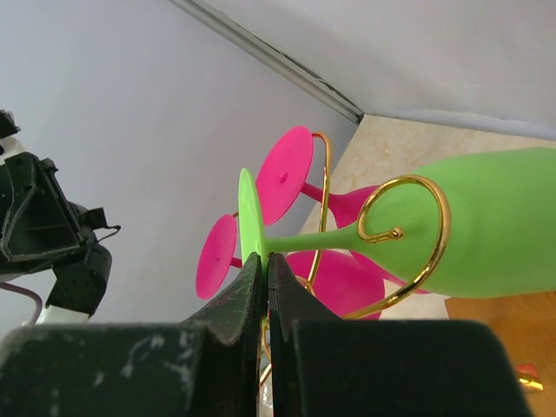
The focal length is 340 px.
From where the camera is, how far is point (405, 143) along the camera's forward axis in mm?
649

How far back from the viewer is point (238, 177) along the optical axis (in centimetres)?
81.6

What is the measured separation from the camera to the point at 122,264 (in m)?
0.792

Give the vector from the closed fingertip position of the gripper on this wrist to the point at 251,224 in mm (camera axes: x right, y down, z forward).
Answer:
(-9, -14, 11)

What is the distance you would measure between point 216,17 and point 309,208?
47.3cm

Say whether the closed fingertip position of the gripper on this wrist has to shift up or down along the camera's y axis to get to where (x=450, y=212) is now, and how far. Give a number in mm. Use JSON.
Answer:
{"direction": "up", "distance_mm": 20}

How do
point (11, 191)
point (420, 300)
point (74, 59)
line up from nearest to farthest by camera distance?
point (11, 191) → point (420, 300) → point (74, 59)

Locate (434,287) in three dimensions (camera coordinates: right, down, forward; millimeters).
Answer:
(77, 37, 166)

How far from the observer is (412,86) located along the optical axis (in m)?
0.555

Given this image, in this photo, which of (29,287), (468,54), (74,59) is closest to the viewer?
(468,54)

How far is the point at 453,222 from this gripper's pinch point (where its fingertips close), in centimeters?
8.4

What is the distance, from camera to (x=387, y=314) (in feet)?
1.774

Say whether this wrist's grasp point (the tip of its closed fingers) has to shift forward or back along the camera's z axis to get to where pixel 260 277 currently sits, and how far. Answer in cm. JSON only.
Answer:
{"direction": "back", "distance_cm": 3.4}

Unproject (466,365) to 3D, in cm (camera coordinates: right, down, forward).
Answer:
(1.8, 1.4, 3.2)

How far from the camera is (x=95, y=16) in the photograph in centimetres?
61.7

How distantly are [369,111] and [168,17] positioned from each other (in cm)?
47.9

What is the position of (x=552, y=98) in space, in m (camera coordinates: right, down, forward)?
(0.313, -0.128, 0.383)

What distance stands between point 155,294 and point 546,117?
0.837 metres

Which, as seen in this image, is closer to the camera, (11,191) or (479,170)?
(479,170)

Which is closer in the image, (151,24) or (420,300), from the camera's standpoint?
(420,300)

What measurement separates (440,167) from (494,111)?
0.406m

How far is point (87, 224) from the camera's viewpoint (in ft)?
1.372

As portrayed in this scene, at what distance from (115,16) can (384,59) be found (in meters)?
0.497

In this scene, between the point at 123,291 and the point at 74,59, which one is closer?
the point at 74,59

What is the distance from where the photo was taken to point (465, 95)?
48.9 centimetres

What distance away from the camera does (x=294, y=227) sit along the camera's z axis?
88.5 centimetres

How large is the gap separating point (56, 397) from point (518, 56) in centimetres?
45.3
